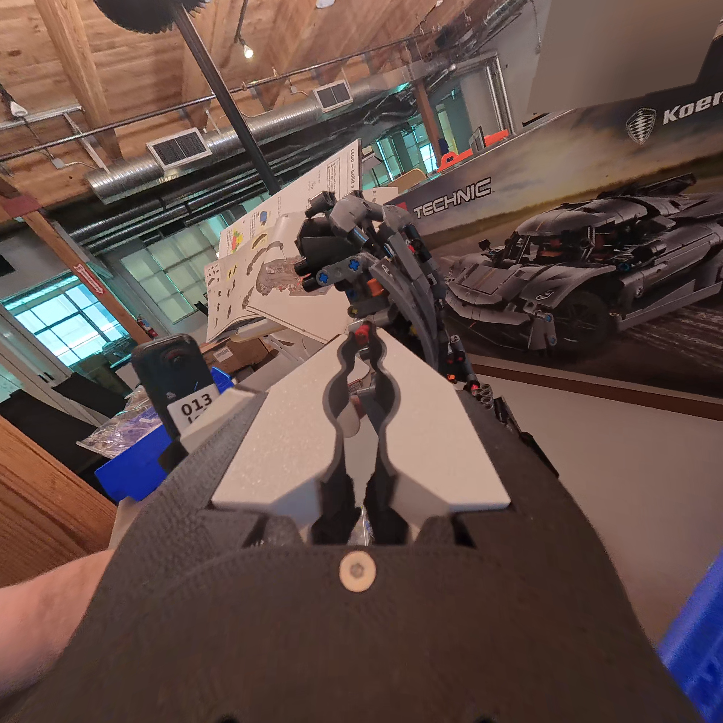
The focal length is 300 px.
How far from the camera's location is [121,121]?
3214 millimetres

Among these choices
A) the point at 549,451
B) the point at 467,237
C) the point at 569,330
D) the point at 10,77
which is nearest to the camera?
the point at 549,451

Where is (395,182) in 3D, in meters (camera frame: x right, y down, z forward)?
(0.231, -1.202, 2.037)

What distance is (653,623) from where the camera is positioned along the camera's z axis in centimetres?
17.9

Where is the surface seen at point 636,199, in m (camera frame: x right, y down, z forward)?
(0.206, -0.121, 0.227)

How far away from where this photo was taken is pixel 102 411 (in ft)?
6.589

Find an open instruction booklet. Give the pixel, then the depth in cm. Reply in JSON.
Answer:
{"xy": [281, 273], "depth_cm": 53.1}

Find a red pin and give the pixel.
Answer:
(362, 331)

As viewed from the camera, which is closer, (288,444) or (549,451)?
(288,444)

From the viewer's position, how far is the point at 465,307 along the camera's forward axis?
44.0cm

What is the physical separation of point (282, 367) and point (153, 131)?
5.510m

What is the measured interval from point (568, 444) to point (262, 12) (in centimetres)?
554.0

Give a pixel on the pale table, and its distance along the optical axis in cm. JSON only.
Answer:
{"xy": [606, 469], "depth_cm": 26.0}

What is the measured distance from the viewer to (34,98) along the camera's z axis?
3.089 m

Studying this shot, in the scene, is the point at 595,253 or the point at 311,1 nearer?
the point at 595,253

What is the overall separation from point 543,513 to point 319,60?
6.915 m

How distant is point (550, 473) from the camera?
70 mm

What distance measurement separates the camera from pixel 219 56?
12.438ft

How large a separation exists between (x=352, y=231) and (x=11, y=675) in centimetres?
47.0

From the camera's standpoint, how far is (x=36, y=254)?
4797mm
